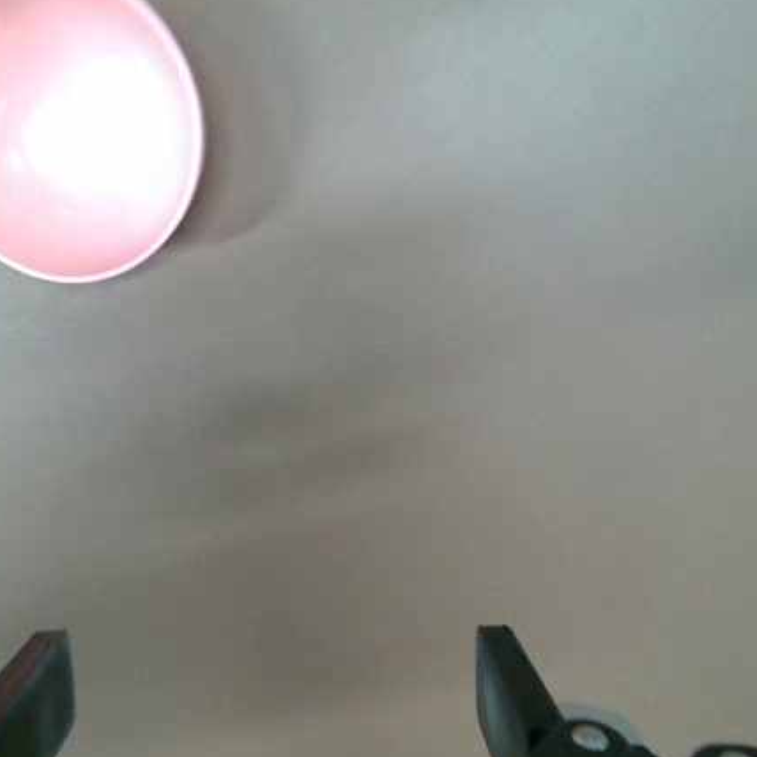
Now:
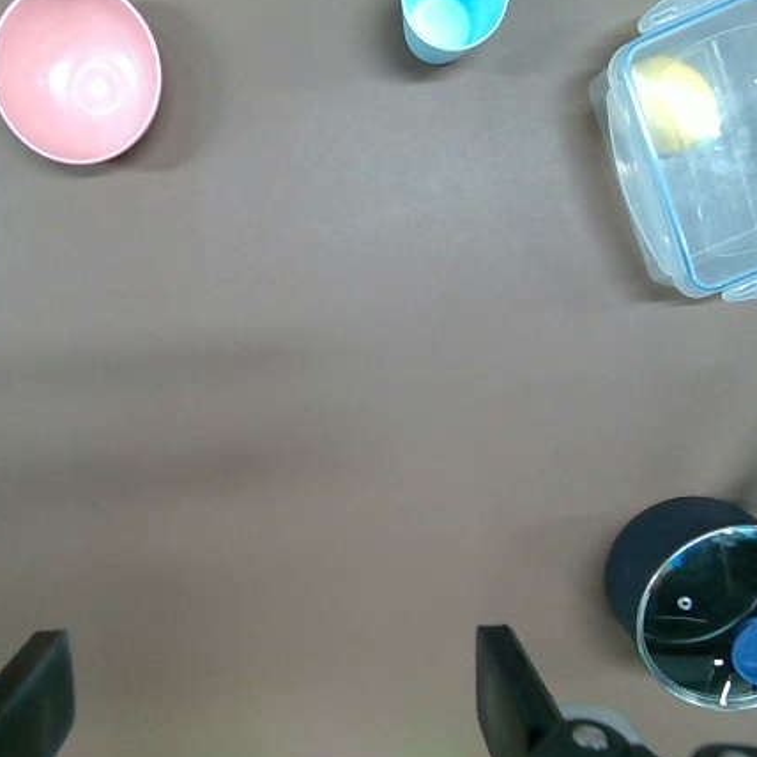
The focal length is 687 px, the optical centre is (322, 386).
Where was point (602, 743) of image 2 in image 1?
on the gripper
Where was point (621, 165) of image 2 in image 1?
out of view
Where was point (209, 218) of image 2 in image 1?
[336, 287]
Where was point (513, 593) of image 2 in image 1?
out of view
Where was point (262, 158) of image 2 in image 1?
[398, 165]
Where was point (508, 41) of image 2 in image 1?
out of view
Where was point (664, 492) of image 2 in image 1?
out of view
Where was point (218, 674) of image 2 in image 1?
out of view
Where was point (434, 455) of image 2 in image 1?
out of view
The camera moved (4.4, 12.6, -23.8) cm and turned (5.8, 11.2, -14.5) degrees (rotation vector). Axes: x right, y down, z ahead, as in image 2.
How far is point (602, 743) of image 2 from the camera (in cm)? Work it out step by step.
Match in image 1: it moves with the camera, so can't triangulate
Depth ≈ 10.2 cm
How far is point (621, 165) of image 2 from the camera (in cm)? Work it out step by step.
Match in image 1: out of view, so can't triangulate
Depth ≈ 54.0 cm
